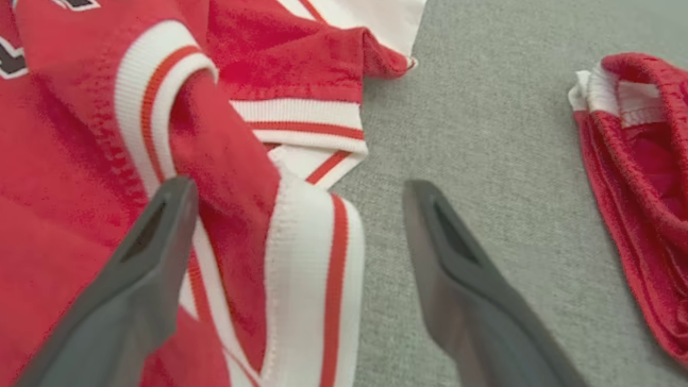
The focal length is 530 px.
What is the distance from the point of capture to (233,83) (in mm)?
177

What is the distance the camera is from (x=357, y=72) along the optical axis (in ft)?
0.594

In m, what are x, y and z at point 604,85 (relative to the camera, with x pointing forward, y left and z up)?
(0.221, -0.105, 0.044)

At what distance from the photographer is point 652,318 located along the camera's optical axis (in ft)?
0.591

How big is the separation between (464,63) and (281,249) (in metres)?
0.151

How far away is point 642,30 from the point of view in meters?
0.338

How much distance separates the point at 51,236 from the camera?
0.406 feet

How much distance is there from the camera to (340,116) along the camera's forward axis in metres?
0.180

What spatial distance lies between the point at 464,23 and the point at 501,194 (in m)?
0.105

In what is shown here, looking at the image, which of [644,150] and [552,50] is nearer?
[644,150]

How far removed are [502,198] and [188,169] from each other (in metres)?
0.117

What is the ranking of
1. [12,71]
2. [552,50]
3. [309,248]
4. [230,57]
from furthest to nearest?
[552,50], [230,57], [12,71], [309,248]

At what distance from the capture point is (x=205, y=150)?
0.401ft

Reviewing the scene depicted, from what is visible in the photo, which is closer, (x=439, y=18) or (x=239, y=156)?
(x=239, y=156)

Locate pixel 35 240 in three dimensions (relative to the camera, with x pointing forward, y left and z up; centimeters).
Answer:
(12.2, 7.5, -1.2)

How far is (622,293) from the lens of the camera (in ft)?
0.614

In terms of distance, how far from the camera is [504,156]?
20.7 centimetres

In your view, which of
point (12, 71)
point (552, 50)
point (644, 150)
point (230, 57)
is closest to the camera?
point (12, 71)

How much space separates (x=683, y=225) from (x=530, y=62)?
10.8cm

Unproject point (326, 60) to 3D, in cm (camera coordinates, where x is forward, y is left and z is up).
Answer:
(17.9, 0.5, 4.6)

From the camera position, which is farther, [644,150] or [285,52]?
[644,150]

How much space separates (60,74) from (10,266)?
0.170 feet

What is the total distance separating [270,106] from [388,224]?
0.055m
